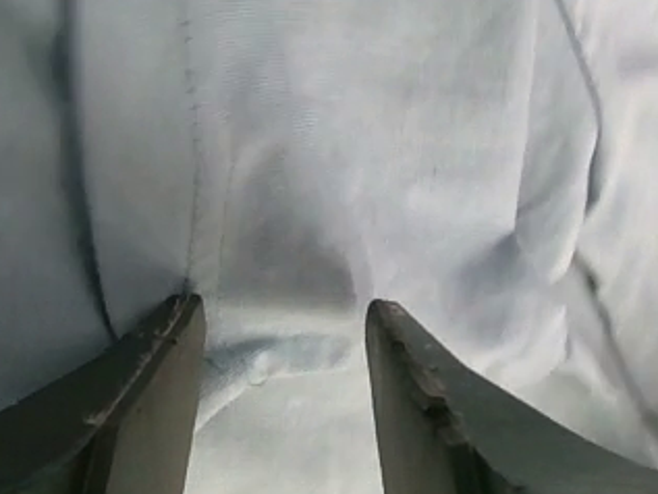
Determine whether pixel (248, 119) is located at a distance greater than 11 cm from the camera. Yes
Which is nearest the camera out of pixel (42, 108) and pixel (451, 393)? pixel (451, 393)
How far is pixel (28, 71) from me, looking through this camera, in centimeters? 11.5
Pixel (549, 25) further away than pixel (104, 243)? Yes
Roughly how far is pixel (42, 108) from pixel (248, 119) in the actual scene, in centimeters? 3.5
